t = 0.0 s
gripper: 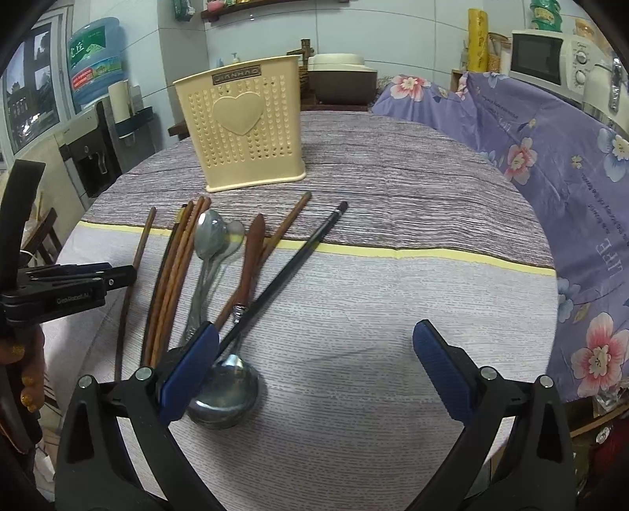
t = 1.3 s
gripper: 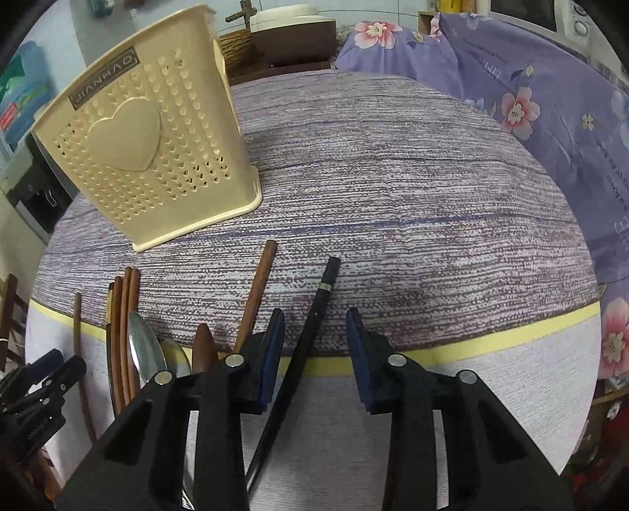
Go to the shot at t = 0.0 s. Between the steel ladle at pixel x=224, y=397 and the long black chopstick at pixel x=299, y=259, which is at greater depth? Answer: long black chopstick
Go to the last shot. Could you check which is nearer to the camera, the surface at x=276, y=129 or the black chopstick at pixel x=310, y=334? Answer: black chopstick at pixel x=310, y=334
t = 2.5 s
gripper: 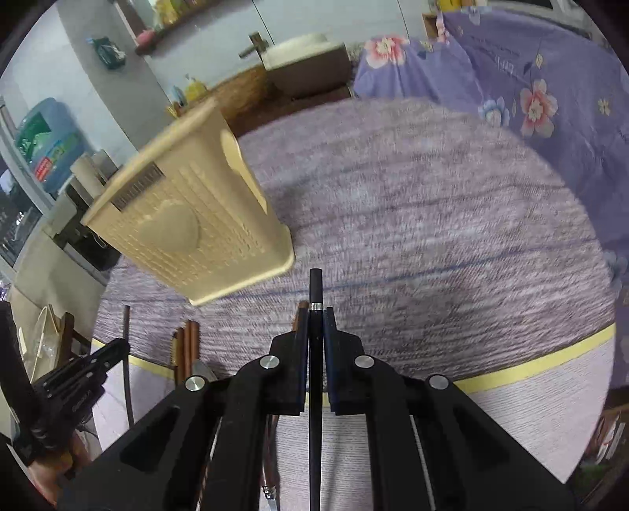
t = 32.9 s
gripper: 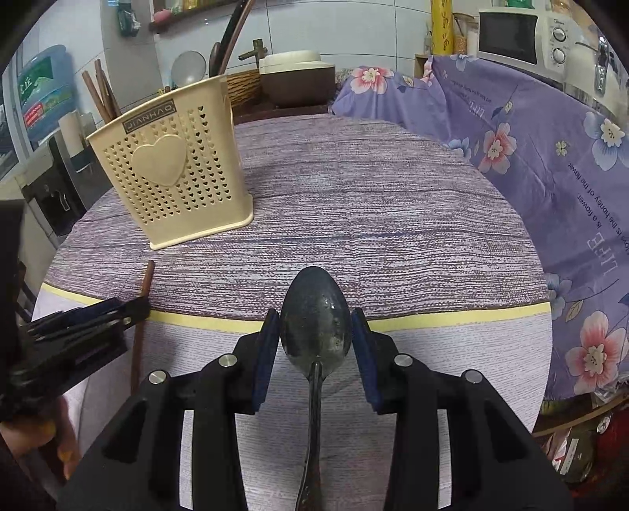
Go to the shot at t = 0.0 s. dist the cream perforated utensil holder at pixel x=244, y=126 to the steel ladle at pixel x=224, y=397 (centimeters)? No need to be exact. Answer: 26
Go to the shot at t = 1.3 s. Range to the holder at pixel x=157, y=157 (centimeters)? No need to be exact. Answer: 12
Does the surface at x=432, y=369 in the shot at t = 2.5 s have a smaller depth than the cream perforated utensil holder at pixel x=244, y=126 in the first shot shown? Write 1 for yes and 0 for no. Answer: 1
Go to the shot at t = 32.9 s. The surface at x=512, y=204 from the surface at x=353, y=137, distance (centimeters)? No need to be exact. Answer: 43
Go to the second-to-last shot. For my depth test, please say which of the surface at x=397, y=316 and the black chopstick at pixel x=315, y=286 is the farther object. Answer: surface at x=397, y=316
